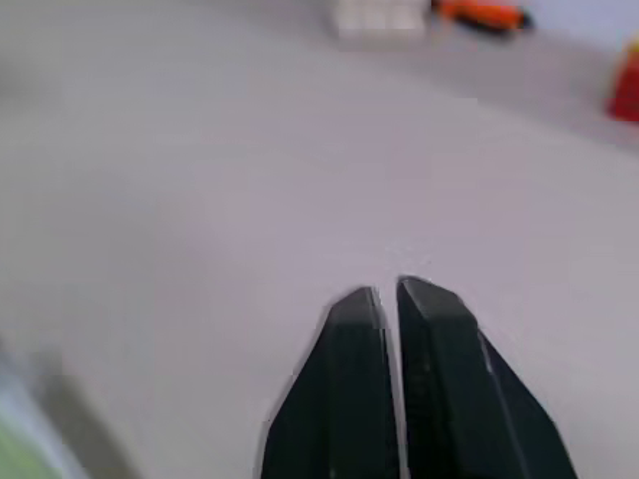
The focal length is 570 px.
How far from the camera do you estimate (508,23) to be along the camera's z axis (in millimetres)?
532

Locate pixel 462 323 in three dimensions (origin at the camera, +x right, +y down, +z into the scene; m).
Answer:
(0.019, 0.011, 0.074)

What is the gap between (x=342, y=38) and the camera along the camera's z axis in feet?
1.588

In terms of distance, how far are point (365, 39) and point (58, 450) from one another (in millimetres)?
403

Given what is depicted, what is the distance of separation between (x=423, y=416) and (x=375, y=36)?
1.534 feet

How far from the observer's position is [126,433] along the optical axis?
18.8cm

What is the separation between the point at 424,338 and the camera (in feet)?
0.242

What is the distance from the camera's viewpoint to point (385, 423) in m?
0.061

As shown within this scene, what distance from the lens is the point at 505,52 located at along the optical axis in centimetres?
48.1

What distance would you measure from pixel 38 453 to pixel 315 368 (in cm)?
14.8

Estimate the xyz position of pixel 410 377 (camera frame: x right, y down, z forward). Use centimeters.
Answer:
(1.2, 1.9, 7.7)

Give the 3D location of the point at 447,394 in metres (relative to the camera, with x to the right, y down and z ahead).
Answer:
(0.015, 0.018, 0.065)

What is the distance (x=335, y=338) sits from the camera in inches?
2.88

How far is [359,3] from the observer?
0.508 meters

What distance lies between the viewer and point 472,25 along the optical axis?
0.531 metres

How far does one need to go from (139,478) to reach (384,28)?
44.4 centimetres
